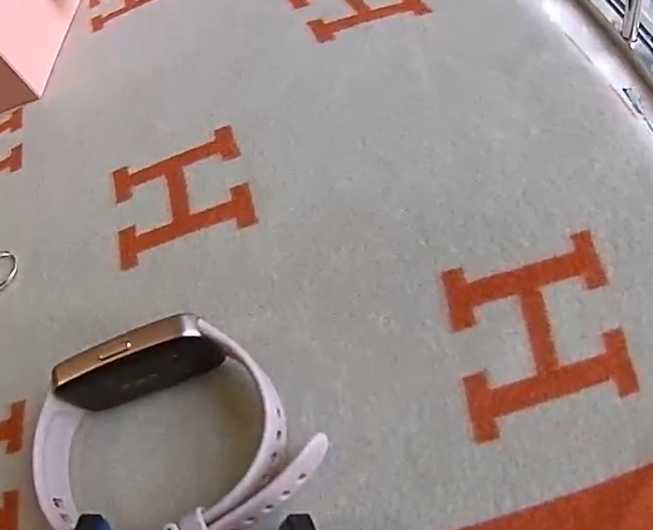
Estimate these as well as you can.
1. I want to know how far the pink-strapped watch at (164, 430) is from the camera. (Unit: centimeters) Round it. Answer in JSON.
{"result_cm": 14}
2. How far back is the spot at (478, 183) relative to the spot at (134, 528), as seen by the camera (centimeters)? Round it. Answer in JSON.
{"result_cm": 3}
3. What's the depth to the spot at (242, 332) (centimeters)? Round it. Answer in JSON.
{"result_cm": 15}
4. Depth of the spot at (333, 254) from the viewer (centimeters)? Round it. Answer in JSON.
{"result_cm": 16}
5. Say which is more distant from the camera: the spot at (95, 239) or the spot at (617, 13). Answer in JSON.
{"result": "spot at (617, 13)"}
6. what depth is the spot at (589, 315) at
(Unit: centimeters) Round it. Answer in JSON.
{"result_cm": 14}
